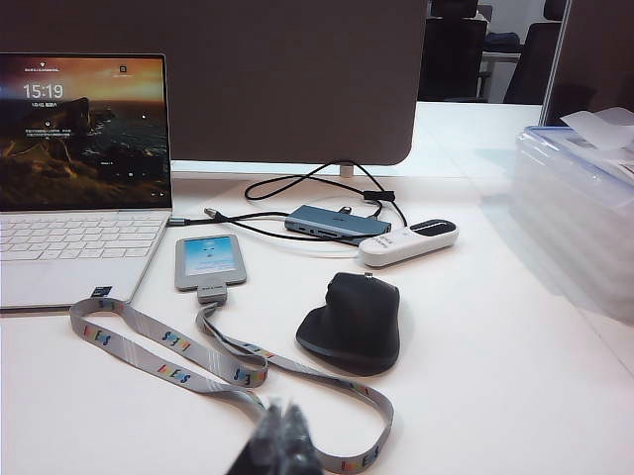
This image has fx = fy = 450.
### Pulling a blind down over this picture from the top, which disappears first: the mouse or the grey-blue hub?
the grey-blue hub

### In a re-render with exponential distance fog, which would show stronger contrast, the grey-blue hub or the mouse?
the mouse

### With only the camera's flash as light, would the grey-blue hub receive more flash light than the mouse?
no

